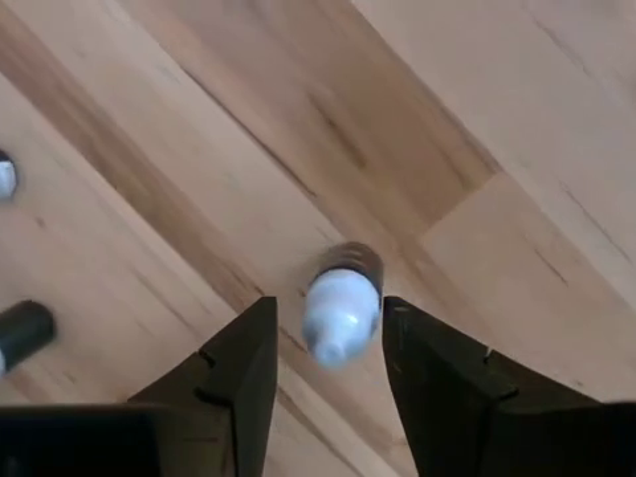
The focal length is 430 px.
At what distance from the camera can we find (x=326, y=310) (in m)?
0.09

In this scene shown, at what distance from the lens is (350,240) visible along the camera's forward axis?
5.01 inches

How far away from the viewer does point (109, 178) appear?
13.4cm

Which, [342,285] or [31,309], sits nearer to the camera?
[342,285]

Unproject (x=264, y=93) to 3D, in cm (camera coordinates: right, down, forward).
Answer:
(-1.5, -4.1, 12.0)

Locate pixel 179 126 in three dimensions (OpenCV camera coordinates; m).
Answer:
(-0.042, -0.034, 0.126)

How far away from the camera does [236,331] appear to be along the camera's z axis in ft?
0.27

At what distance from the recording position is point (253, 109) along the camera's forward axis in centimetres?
12.1

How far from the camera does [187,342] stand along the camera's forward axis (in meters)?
0.15

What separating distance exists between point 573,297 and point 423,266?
0.134 feet

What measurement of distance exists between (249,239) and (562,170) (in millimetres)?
88

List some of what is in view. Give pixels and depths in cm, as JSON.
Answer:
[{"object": "small bottle", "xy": [339, 308], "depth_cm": 9.3}]

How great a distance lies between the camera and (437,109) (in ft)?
0.37

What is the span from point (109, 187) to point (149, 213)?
0.052ft

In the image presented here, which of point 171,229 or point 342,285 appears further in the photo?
point 171,229

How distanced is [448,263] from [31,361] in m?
0.16

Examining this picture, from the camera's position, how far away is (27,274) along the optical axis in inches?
5.90

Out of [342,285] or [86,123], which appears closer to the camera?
[342,285]
